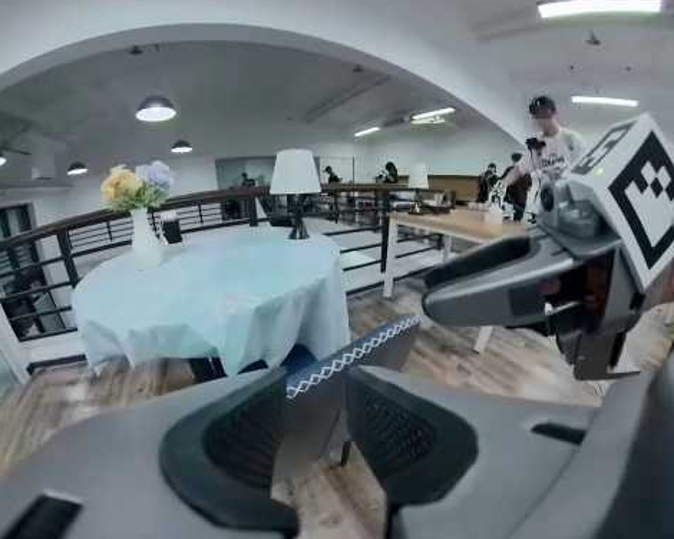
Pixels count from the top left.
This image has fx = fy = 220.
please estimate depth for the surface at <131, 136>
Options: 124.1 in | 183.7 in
124.1 in
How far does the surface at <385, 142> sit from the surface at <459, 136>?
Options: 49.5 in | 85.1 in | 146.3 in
85.1 in
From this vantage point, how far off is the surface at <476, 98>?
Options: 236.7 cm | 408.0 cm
236.7 cm
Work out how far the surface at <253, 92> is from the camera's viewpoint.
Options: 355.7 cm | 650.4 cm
355.7 cm
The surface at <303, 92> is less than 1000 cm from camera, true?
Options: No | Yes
Yes
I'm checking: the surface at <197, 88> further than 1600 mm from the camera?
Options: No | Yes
Yes
